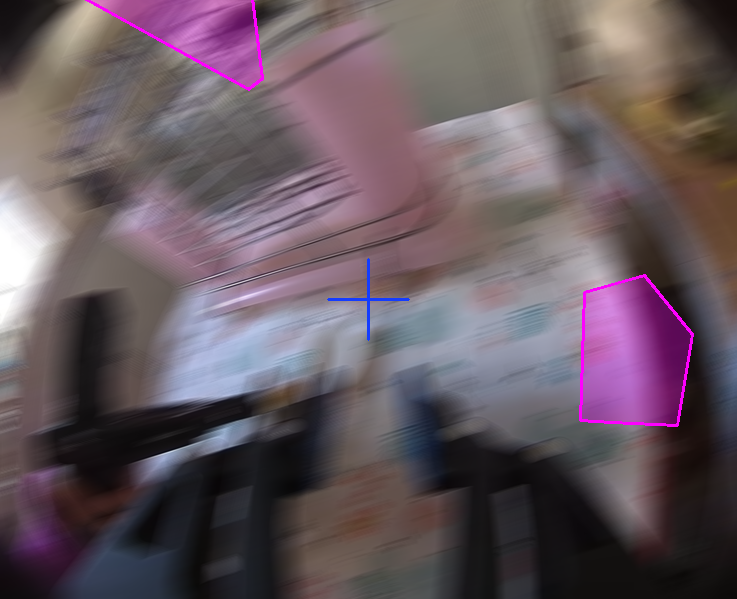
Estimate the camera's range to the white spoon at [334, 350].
Approximately 0.204 meters.
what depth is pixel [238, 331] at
It's roughly 0.284 meters from the lens.
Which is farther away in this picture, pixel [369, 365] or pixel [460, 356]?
Pixel [369, 365], it's more distant.
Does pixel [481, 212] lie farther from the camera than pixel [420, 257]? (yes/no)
Yes.
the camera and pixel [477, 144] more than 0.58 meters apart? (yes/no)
No.
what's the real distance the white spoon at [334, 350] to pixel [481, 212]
~0.158 meters
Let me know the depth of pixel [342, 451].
Maybe 0.171 meters.
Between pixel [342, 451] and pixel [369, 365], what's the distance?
Roughly 0.063 meters.
